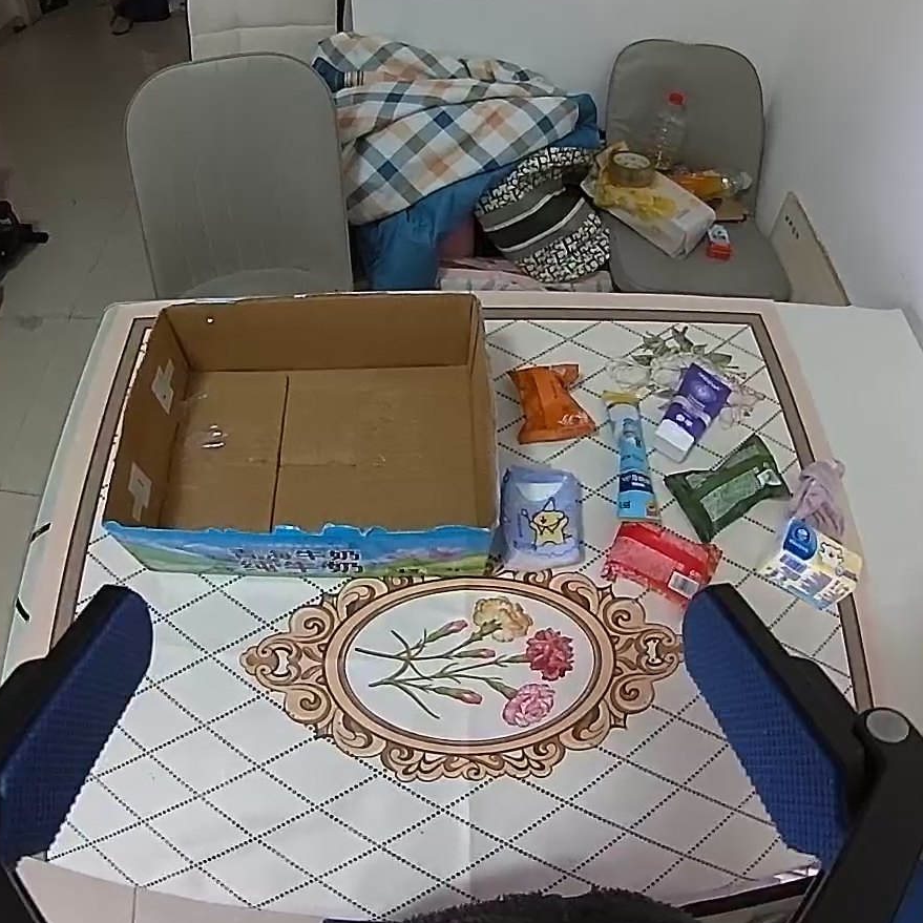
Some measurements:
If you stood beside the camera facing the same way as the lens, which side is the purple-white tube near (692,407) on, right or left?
right

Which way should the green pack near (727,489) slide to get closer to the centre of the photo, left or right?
left

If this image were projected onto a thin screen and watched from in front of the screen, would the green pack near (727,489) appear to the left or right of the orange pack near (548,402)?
right

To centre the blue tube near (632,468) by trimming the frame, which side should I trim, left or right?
left

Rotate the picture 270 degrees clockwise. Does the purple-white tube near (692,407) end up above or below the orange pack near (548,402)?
above

